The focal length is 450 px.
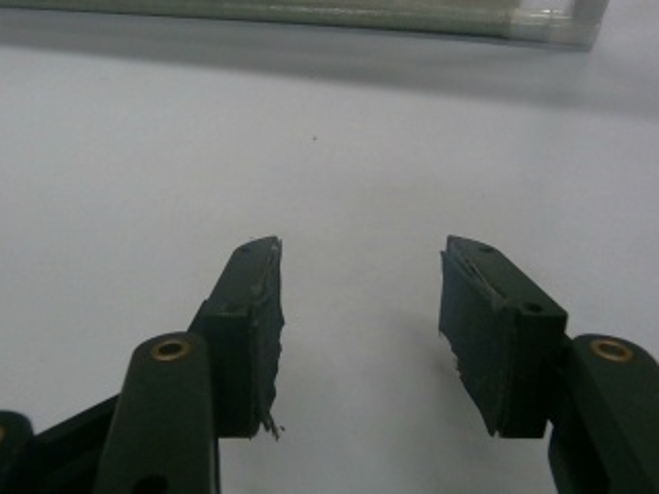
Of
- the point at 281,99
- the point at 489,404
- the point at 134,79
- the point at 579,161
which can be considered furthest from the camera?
the point at 134,79

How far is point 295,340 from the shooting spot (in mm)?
128

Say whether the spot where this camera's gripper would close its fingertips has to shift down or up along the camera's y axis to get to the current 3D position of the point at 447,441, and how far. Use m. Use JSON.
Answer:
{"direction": "down", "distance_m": 0.040}

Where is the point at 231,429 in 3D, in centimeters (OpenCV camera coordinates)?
(-1.6, 3.0, 7.3)

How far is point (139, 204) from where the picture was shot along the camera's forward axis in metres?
0.169

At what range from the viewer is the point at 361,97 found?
0.186 meters

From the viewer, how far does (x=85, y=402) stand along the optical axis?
12.2cm

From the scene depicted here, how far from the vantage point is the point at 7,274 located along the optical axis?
15.9cm

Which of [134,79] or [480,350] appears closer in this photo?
[480,350]

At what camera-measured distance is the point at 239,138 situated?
18.2 cm

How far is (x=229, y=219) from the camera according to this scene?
158 mm

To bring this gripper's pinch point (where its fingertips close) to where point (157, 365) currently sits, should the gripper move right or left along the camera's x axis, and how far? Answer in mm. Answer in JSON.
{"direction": "left", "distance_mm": 32}

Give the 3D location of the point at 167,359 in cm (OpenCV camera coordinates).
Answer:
(-2.4, 1.7, 6.5)

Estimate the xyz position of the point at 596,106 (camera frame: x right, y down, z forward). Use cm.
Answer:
(9.7, -5.1, 16.3)

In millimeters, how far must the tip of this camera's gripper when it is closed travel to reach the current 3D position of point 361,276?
25

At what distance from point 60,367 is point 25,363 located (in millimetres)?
13

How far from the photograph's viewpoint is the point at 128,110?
0.679ft

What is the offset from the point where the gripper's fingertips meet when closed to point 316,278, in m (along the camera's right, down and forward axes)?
(-0.012, 0.003, 0.026)

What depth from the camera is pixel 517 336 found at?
69 millimetres

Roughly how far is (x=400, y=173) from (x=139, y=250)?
96 mm

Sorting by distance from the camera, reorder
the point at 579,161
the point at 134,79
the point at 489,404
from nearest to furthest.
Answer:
the point at 489,404, the point at 579,161, the point at 134,79

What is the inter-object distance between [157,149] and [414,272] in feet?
0.398

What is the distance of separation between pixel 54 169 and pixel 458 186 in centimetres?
16.7

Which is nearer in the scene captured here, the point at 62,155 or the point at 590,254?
the point at 590,254

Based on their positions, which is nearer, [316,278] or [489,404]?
[489,404]

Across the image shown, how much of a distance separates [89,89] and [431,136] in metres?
0.172

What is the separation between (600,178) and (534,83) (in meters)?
0.052
